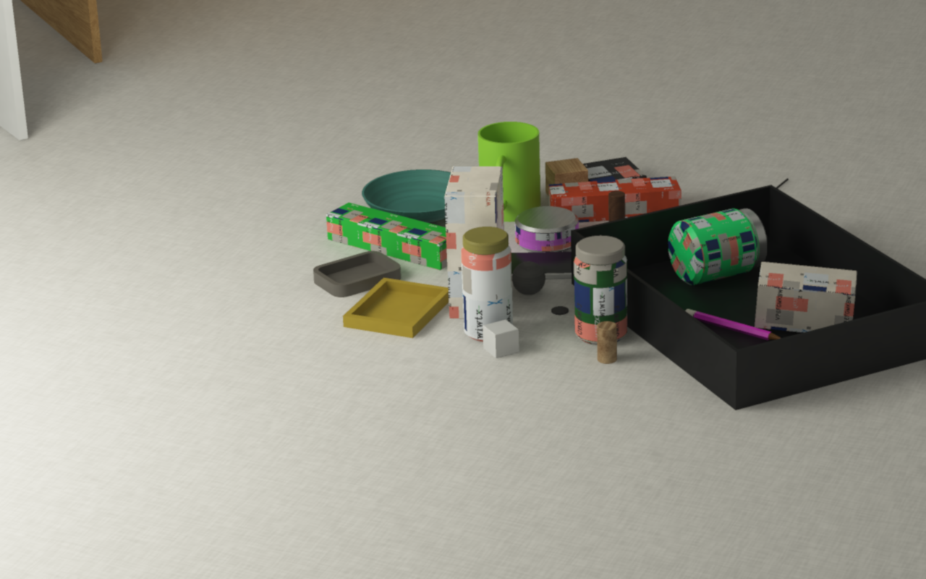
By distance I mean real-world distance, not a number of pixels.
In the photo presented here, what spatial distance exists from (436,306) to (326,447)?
0.36 metres

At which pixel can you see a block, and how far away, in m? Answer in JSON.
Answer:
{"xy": [500, 339], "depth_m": 2.894}

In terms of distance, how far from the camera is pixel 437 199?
3346 mm

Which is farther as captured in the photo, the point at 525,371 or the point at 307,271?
the point at 307,271

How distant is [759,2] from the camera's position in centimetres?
410.0

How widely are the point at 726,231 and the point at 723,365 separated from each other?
319 mm

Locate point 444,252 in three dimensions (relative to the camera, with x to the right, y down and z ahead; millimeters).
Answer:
(-24, -49, 3138)

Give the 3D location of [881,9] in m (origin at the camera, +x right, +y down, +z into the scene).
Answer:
(0.705, -0.472, 4.047)

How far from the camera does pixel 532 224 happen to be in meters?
3.18

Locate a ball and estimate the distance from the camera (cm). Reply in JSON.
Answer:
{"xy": [528, 278], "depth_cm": 303.6}

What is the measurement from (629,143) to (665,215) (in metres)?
0.43

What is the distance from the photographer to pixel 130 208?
336.6 centimetres

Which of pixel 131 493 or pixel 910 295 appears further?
pixel 910 295

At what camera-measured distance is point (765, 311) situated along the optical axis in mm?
2912

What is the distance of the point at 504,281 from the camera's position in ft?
9.55

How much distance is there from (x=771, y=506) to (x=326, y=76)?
150.2 cm

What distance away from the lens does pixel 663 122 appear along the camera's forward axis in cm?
360.0

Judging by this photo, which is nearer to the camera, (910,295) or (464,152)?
(910,295)

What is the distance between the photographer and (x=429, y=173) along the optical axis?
132.57 inches
